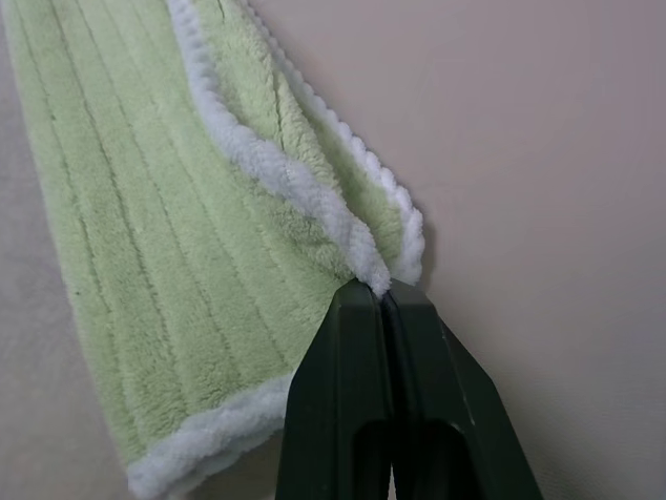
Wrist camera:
Is the spot at pixel (304, 315) nearer the camera than the spot at pixel (334, 116), or is it the reverse? spot at pixel (304, 315)
Tell me how far into the scene the spot at pixel (13, 280) sits, measured from the camera. I need it in cm. Just the number. 12.0
From this vantage point, how far off is the spot at pixel (140, 308) (cm)? Just the number. 10.5
How far back from the lens is the spot at pixel (475, 251) (cm)? Just the number. 11.5
Looking at this photo, what's the depth of the spot at pixel (162, 348) (cm)? Just the number. 9.9
